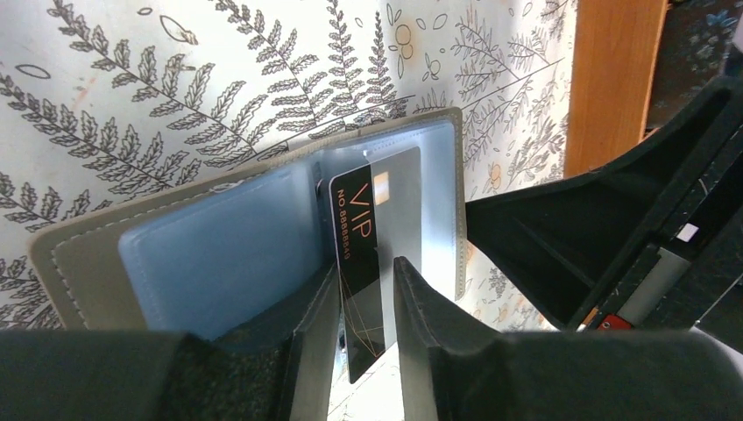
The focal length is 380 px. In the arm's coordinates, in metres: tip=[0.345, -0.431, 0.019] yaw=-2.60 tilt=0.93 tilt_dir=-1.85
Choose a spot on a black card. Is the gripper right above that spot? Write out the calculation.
Black card: pixel (351, 193)
Going straight down, the gripper lands at: (367, 261)
Gap right in the image ≈ -0.010 m
Gap up in the image ≈ 0.030 m
Image right, in the arm's axes = (cos(yaw), sin(yaw)) = (cos(-2.60), sin(-2.60)) = (-0.857, -0.516)
Image up, in the arm's axes = (-sin(yaw), cos(yaw)) = (0.516, -0.857)
Move = gap right · image right + gap up · image up = -0.010 · (-0.857, -0.516) + 0.030 · (0.516, -0.857) = (0.024, -0.021) m
Target = tip + move = (0.345, -0.431) + (0.024, -0.021) = (0.369, -0.452) m
Distance to move = √(0.024² + (-0.021)²) = 0.032 m
Lined up (within 0.02 m)? 0.032 ≥ 0.02, so no
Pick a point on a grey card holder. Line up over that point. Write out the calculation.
Grey card holder: pixel (179, 260)
Going straight down, the gripper lands at: (367, 261)
Gap right in the image ≈ -0.068 m
Gap up in the image ≈ 0.022 m
Image right, in the arm's axes = (cos(yaw), sin(yaw)) = (cos(-2.60), sin(-2.60)) = (-0.857, -0.516)
Image up, in the arm's axes = (-sin(yaw), cos(yaw)) = (0.516, -0.857)
Move = gap right · image right + gap up · image up = -0.068 · (-0.857, -0.516) + 0.022 · (0.516, -0.857) = (0.070, 0.016) m
Target = tip + move = (0.345, -0.431) + (0.070, 0.016) = (0.415, -0.415) m
Distance to move = √(0.070² + 0.016²) = 0.072 m
Lined up before moving (within 0.02 m)? 0.072 ≥ 0.02, so no
